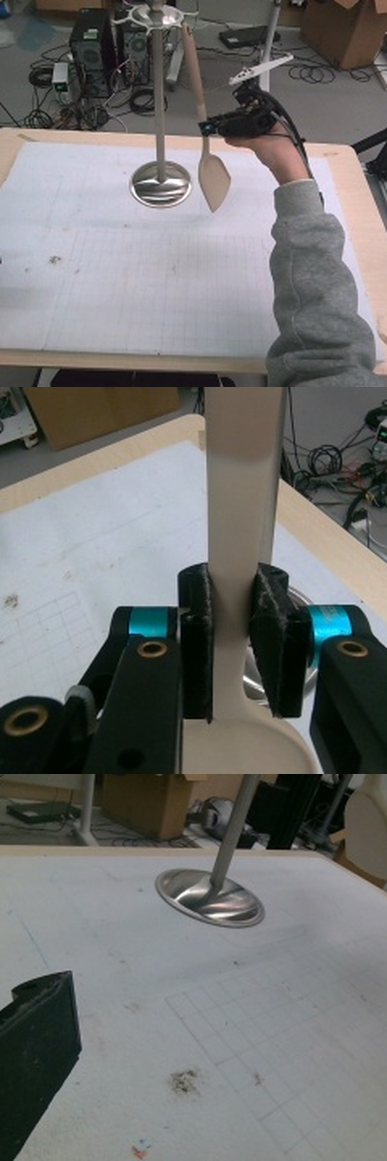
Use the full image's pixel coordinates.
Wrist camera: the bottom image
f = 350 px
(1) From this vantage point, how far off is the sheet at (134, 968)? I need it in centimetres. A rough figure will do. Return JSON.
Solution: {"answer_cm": 31}
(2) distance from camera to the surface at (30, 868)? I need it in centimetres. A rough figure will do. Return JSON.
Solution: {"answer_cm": 40}
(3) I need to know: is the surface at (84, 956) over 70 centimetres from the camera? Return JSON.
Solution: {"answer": false}
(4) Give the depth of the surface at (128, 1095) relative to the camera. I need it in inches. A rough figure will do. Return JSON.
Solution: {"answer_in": 9}
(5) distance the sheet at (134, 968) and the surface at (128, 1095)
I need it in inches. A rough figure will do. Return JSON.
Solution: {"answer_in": 5}
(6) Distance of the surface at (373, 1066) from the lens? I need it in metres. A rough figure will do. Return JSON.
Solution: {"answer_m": 0.29}
